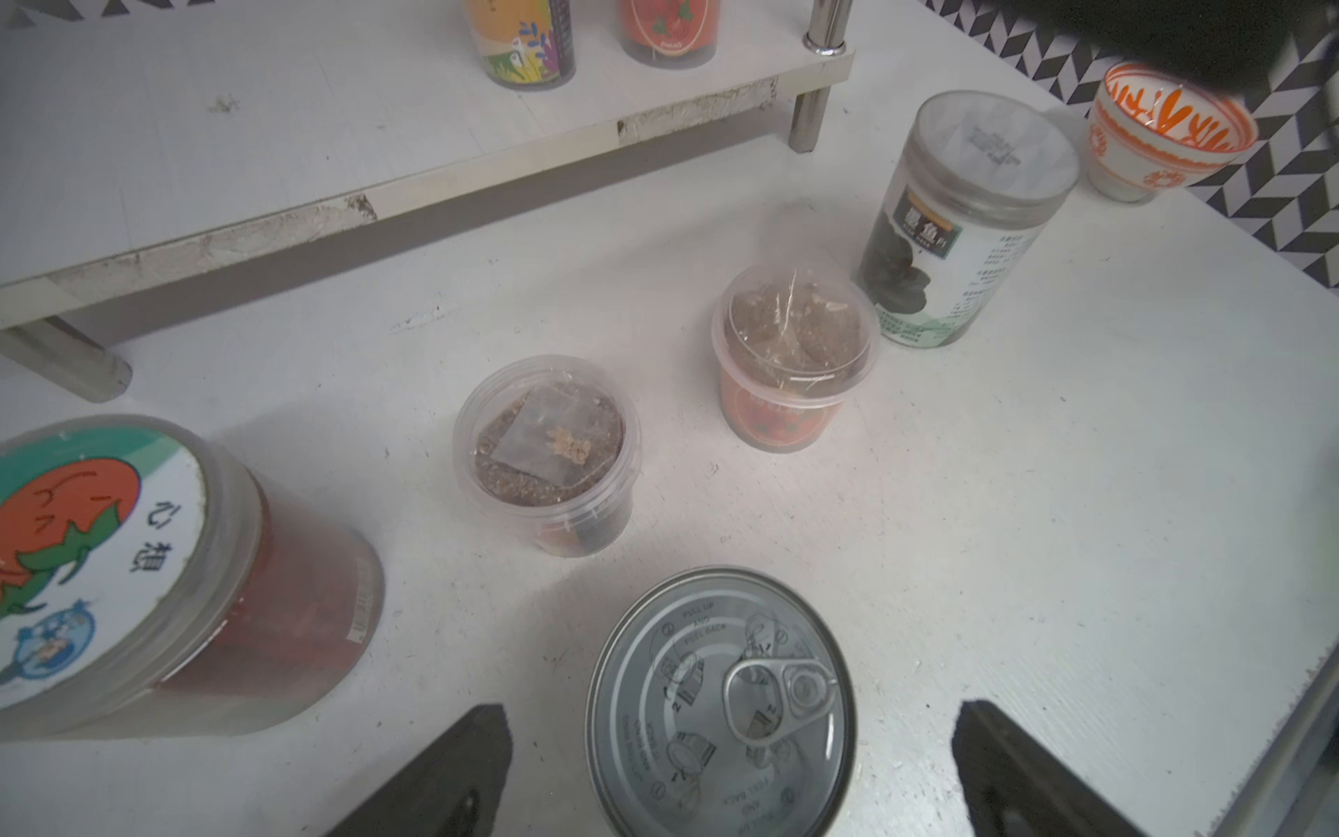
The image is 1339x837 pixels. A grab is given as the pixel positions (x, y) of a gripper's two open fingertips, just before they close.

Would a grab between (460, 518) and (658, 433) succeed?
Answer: Yes

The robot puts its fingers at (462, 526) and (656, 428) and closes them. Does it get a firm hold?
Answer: Yes

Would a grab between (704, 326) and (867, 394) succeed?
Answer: Yes

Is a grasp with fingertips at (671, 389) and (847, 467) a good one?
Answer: No

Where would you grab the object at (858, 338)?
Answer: [[700, 334], [866, 397]]

